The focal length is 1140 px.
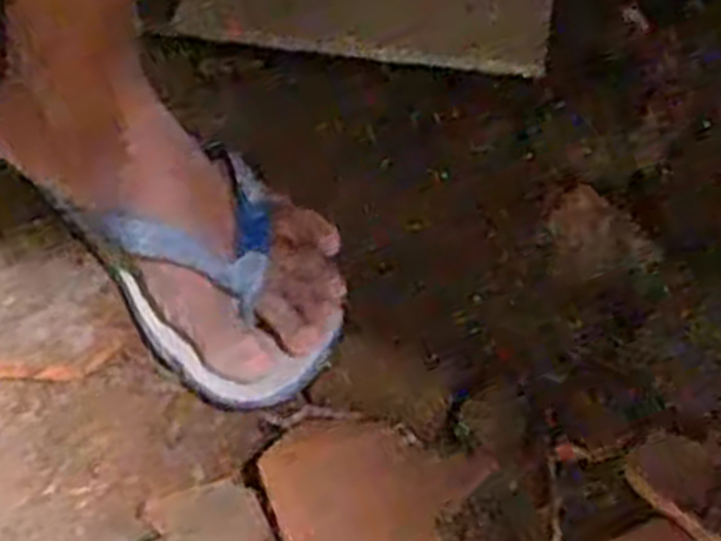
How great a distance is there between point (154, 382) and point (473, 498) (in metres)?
0.171

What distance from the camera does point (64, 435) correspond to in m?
0.554

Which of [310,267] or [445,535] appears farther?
[310,267]

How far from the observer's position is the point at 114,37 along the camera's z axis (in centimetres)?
56.5

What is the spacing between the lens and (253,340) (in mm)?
569

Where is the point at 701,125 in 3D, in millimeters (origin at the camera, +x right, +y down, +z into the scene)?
(218, -92, 732)

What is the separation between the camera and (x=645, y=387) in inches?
22.90

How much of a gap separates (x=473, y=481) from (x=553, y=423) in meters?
0.053

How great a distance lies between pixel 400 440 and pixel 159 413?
0.120m

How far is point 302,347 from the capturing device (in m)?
0.572

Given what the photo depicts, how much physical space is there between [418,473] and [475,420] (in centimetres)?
4.3

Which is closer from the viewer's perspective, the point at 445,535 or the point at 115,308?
the point at 445,535

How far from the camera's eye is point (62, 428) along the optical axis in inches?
21.89

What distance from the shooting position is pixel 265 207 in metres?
0.612

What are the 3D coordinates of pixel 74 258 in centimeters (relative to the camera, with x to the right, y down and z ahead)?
(-15.1, -0.5, 61.8)

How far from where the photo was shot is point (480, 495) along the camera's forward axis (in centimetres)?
53.7

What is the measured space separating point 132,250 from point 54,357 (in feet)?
0.218

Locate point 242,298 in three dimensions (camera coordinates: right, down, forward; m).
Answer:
(-0.058, 0.015, 0.575)

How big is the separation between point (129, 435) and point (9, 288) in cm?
11.4

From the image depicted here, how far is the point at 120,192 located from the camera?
583 millimetres
